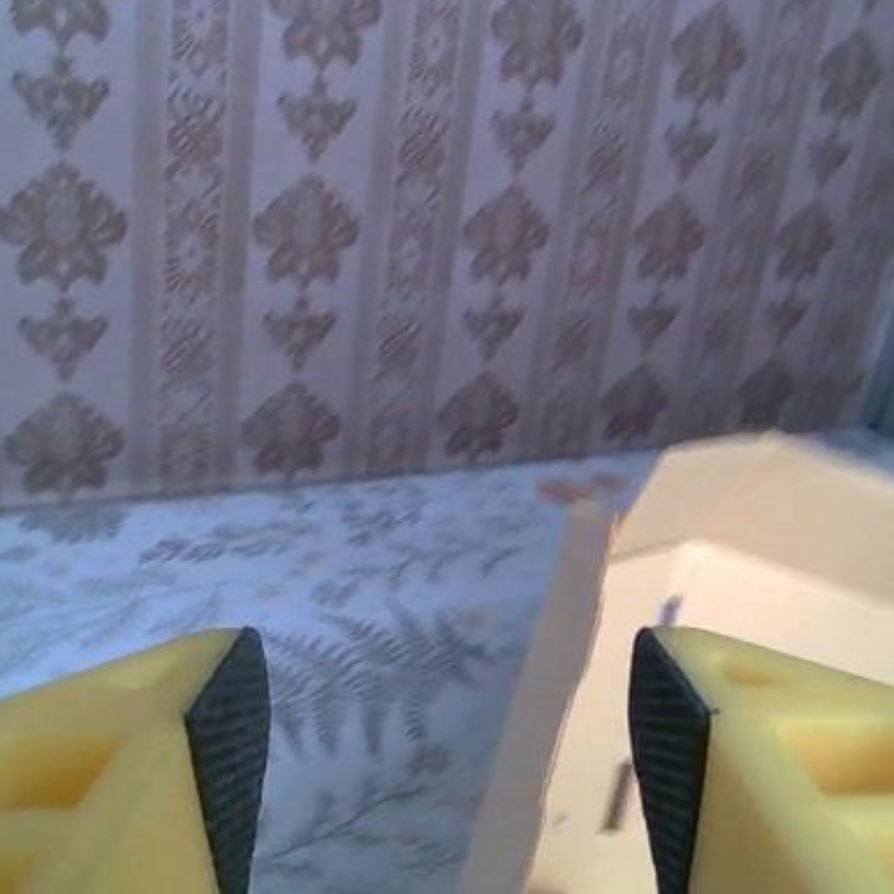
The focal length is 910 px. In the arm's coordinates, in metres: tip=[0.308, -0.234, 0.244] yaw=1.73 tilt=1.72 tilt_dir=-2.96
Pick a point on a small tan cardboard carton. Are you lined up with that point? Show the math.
Small tan cardboard carton: at (772, 540)
Spot straight below the gripper: below the picture
Error right in the picture ≈ 0.098 m
Error up in the picture ≈ 0.141 m
Picture right, in the arm's axes = (cos(yaw), sin(yaw)) = (cos(1.73), sin(1.73)) = (-0.159, 0.987)
Picture up, in the arm's axes = (-sin(yaw), cos(yaw)) = (-0.987, -0.159)
Move = error right · picture right + error up · picture up = 0.098 · (-0.159, 0.987) + 0.141 · (-0.987, -0.159) = (-0.155, 0.074) m
Goal = tip + move = (0.308, -0.234) + (-0.155, 0.074) = (0.153, -0.160) m
Length of the move = √((-0.155)² + 0.074²) = 0.172 m
Lined up (within 0.02 m)? 0.172 ≥ 0.02, so no
